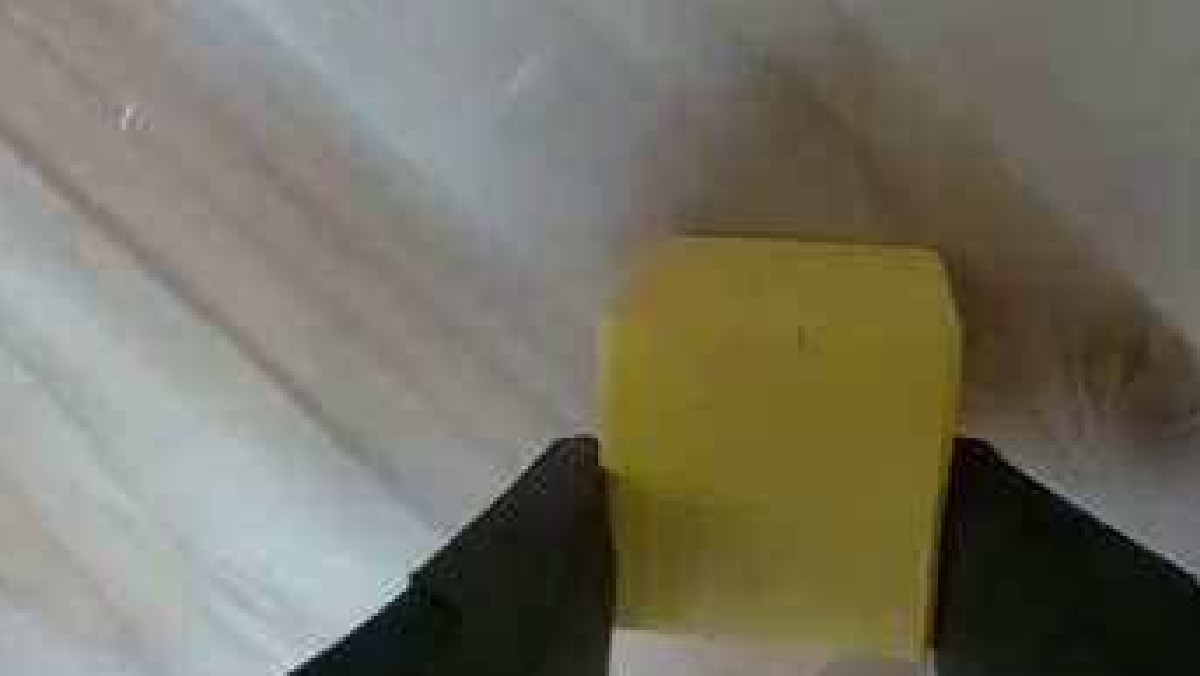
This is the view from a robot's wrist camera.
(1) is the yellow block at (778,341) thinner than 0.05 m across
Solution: yes
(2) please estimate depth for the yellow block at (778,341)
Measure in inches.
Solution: 3.6 in
